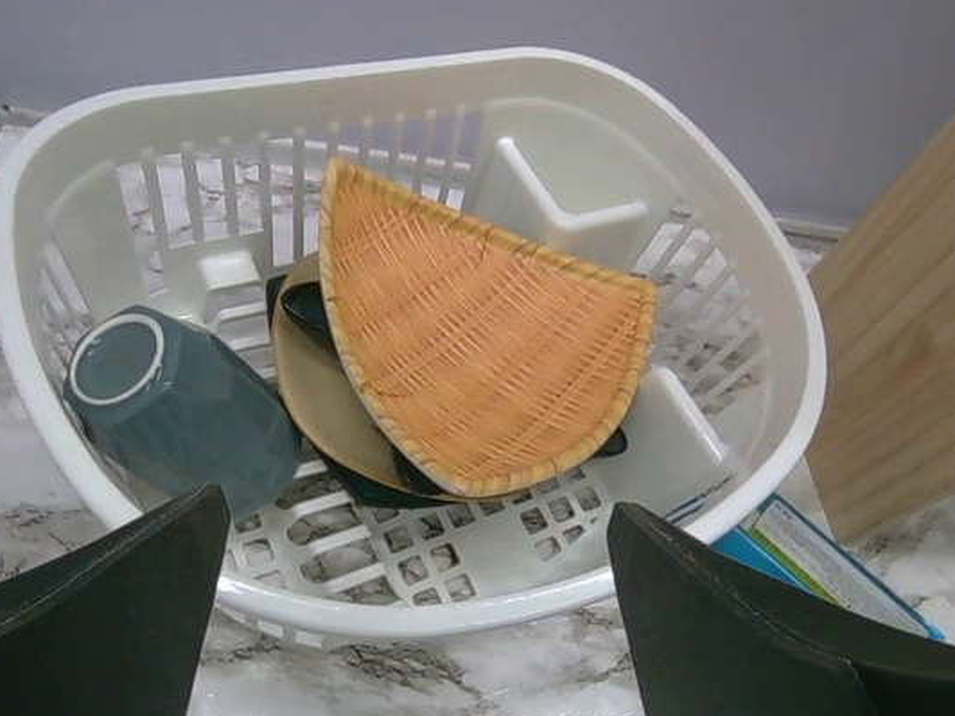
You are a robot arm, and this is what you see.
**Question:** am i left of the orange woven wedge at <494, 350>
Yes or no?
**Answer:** yes

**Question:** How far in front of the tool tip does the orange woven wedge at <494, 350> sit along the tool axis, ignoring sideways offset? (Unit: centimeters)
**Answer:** 24.2 centimeters

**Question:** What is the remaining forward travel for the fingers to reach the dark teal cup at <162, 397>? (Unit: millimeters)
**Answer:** 125 millimeters

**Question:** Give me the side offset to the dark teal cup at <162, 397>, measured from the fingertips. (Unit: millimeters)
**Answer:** left by 114 millimeters

